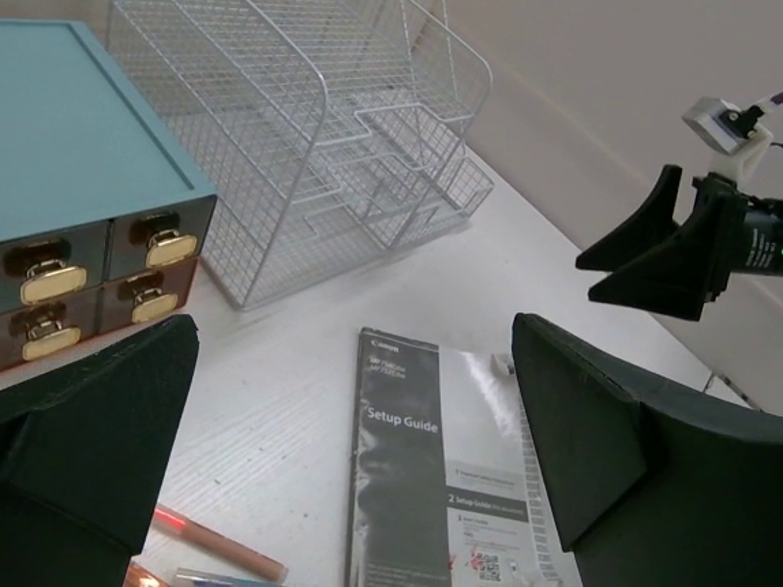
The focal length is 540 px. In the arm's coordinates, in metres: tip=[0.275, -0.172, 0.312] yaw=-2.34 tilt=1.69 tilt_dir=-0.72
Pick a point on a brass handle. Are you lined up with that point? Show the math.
Brass handle: at (53, 279)
Spot straight below the gripper: below the picture
Error right in the picture ~ -0.132 m
Error up in the picture ~ 0.138 m
Picture right, in the arm's axes = (cos(yaw), sin(yaw)) = (cos(-2.34), sin(-2.34)) = (-0.696, -0.718)
Picture up, in the arm's axes = (-sin(yaw), cos(yaw)) = (0.718, -0.696)
Move = error right * picture right + error up * picture up = -0.132 * (-0.696, -0.718) + 0.138 * (0.718, -0.696) = (0.191, -0.001) m
New position = tip + move = (0.275, -0.172) + (0.191, -0.001) = (0.466, -0.173) m
Length of the move = sqrt(0.191**2 + (-0.001)**2) = 0.191 m
Lined up (within 0.02 m)? 0.191 >= 0.02, so no
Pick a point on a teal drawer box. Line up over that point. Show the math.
Teal drawer box: at (64, 190)
Spot straight below the gripper: below the picture
Error right in the picture ~ -0.144 m
Error up in the picture ~ 0.185 m
Picture right, in the arm's axes = (cos(yaw), sin(yaw)) = (cos(-2.34), sin(-2.34)) = (-0.696, -0.718)
Picture up, in the arm's axes = (-sin(yaw), cos(yaw)) = (0.718, -0.696)
Move = error right * picture right + error up * picture up = -0.144 * (-0.696, -0.718) + 0.185 * (0.718, -0.696) = (0.233, -0.025) m
New position = tip + move = (0.275, -0.172) + (0.233, -0.025) = (0.508, -0.197) m
Length of the move = sqrt(0.233**2 + (-0.025)**2) = 0.234 m
Lined up already (within 0.02 m)? 0.234 >= 0.02, so no
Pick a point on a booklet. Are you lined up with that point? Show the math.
Booklet: at (446, 508)
Spot straight below the gripper: below the picture
Error right in the picture ~ 0.201 m
Error up in the picture ~ 0.092 m
Picture right, in the arm's axes = (cos(yaw), sin(yaw)) = (cos(-2.34), sin(-2.34)) = (-0.696, -0.718)
Picture up, in the arm's axes = (-sin(yaw), cos(yaw)) = (0.718, -0.696)
Move = error right * picture right + error up * picture up = 0.201 * (-0.696, -0.718) + 0.092 * (0.718, -0.696) = (-0.074, -0.208) m
New position = tip + move = (0.275, -0.172) + (-0.074, -0.208) = (0.201, -0.380) m
Length of the move = sqrt((-0.074)**2 + (-0.208)**2) = 0.221 m
Lined up (within 0.02 m)? 0.221 >= 0.02, so no
